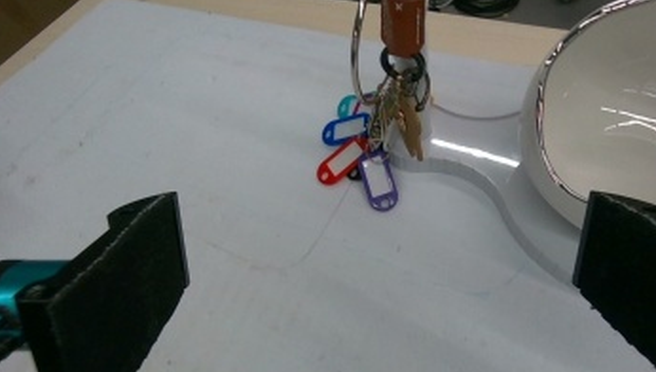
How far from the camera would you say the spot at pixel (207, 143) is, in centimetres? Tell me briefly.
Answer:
Looks like 37.0 centimeters.
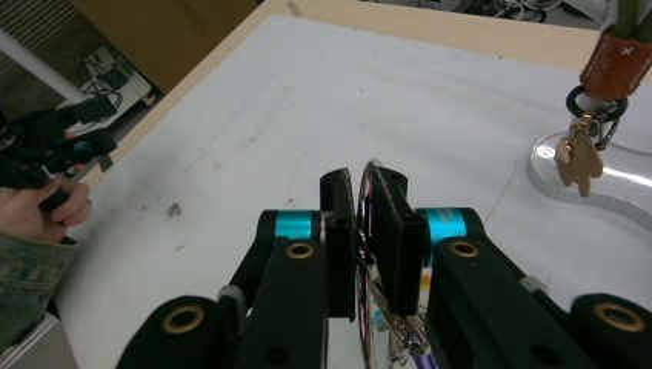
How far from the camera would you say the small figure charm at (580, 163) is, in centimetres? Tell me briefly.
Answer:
Looks like 21.0 centimeters.
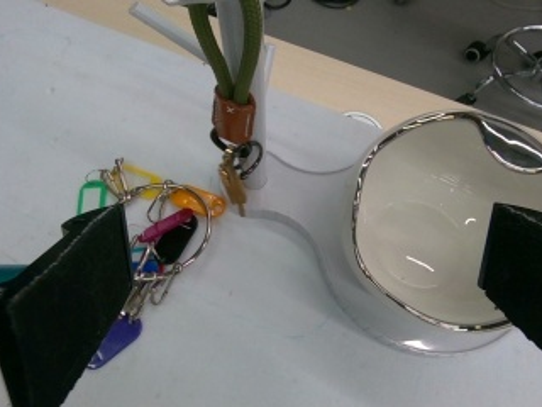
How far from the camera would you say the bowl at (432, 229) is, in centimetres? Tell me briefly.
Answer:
Looks like 28.1 centimeters.
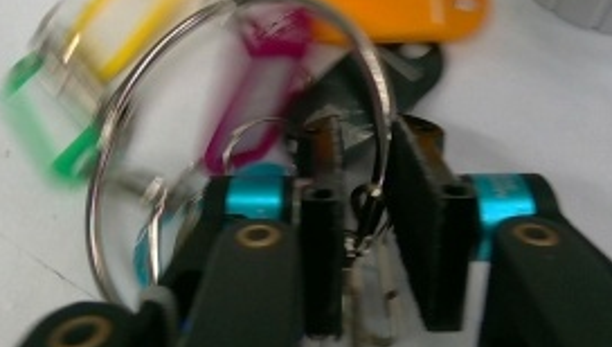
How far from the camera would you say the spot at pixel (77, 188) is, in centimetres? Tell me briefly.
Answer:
Looks like 14.3 centimeters.
